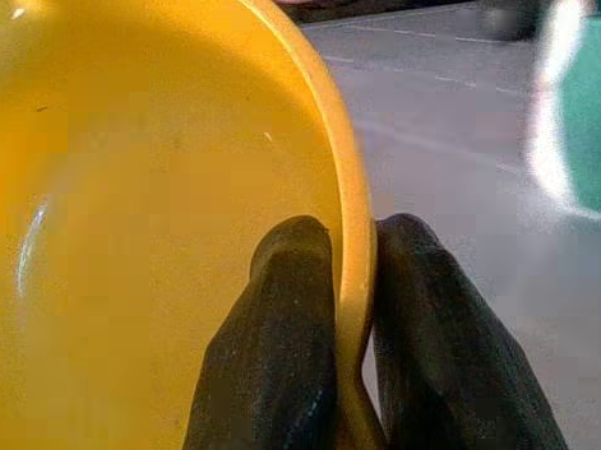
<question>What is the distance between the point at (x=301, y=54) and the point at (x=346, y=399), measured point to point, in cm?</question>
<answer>About 5.1 cm apart.</answer>
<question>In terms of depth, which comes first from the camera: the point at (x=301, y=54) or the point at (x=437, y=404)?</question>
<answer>The point at (x=437, y=404), by the look of it.</answer>
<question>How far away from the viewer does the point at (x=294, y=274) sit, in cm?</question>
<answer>Around 7.2 cm.</answer>
